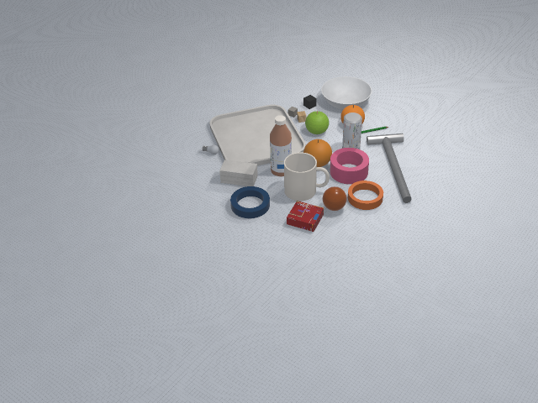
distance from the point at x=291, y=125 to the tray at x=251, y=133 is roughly 0.13 m
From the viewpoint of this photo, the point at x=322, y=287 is 1.83 m away.
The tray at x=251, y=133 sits 2.32 m from the camera.
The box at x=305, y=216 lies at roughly 1.99 m from the camera.
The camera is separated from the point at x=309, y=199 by 2.08 m.
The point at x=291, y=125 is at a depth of 2.34 m.
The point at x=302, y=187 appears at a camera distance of 2.04 m.
